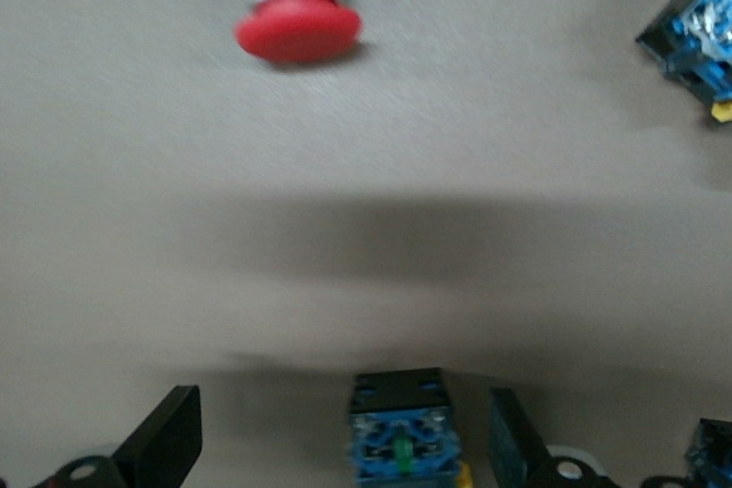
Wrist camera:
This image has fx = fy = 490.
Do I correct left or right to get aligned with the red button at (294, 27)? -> Left
